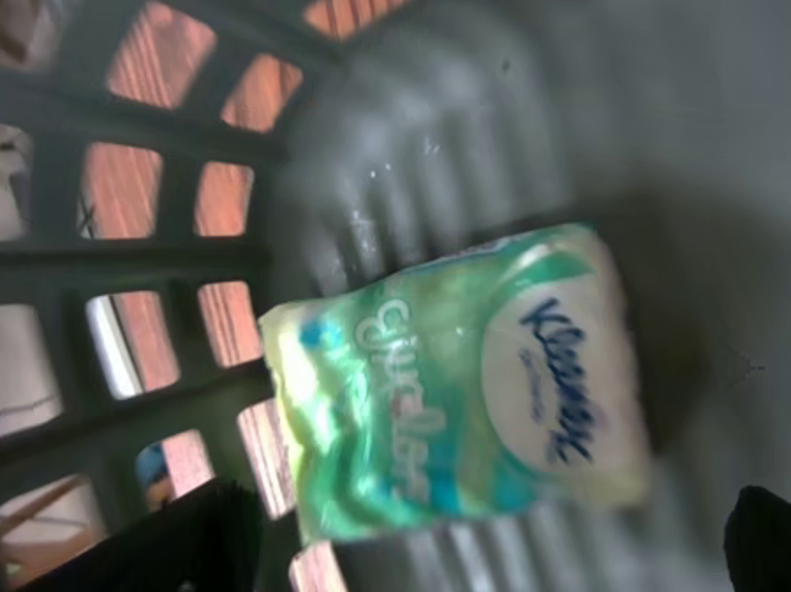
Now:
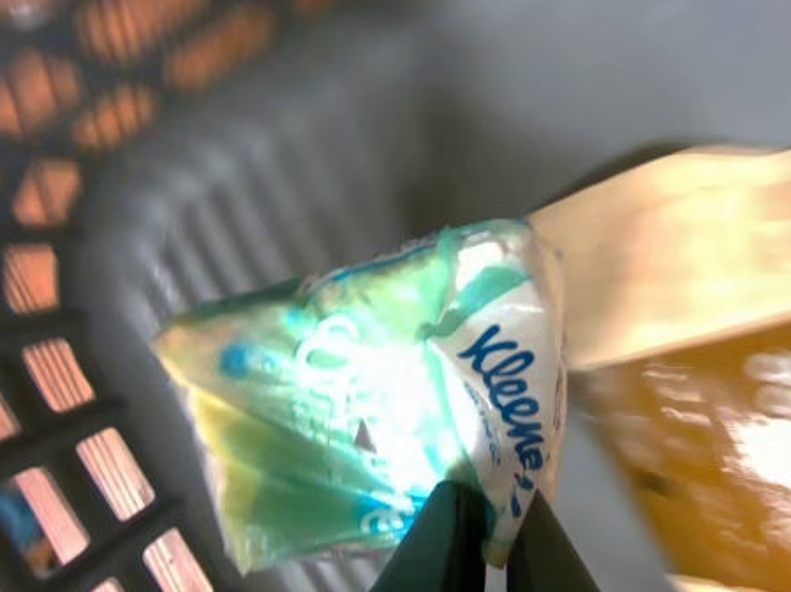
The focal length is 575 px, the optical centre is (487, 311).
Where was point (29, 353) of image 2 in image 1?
[204, 293]
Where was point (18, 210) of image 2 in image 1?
[228, 117]
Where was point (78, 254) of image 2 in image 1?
[278, 182]
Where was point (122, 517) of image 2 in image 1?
[271, 513]
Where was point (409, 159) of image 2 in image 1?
[725, 106]
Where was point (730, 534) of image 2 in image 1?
out of view
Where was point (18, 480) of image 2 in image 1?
[168, 445]
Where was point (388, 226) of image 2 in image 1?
[673, 196]
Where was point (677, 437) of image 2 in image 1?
out of view
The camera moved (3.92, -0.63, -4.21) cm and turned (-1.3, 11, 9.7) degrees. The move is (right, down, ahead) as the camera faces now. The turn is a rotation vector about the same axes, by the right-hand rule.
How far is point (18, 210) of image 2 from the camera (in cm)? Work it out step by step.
In image 1: (228, 117)
Lens distortion: small
With the camera's turn undone = (228, 117) rotated by (1.3, -11, -9.7) degrees = (42, 140)
Parallax in y = 140 − 210 = -70 px
Pixels from centre = 140 − 311 = -171 px
Depth = (focal length × move down − pixels from centre × move ahead) / parallax = (575 × (-0.63) − (-171) × (-4.21)) / (-70) = (-362.25 − 719.91) / (-70) = -1082.16 / (-70) = 15.5 cm
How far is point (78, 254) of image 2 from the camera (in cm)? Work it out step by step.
In image 1: (278, 182)
Lens distortion: small
With the camera's turn undone = (278, 182) rotated by (1.3, -11, -9.7) degrees = (118, 206)
Parallax in y = 206 − 254 = -48 px
Pixels from centre = 206 − 311 = -105 px
Depth = (focal length × move down − pixels from centre × move ahead) / parallax = (575 × (-0.63) − (-105) × (-4.21)) / (-48) = (-362.25 − 442.05) / (-48) = -804.3 / (-48) = 16.8 cm
